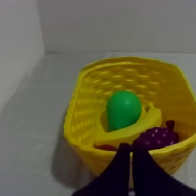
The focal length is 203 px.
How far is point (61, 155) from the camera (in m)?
0.35
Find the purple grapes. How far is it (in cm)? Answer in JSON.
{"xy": [156, 138], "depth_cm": 29.0}
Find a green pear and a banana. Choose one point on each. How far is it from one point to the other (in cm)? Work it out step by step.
Green pear: at (123, 110), depth ≈ 34.5 cm
Banana: at (152, 119), depth ≈ 35.0 cm
Difference across the image ≈ 5.2 cm
Depth difference = 35.0 − 34.5 = 0.5 cm
Distance = √(difference across the image² + depth difference²) = √(5.2² + 0.5²) = 5.2 cm
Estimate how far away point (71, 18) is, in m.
0.64
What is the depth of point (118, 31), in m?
0.65
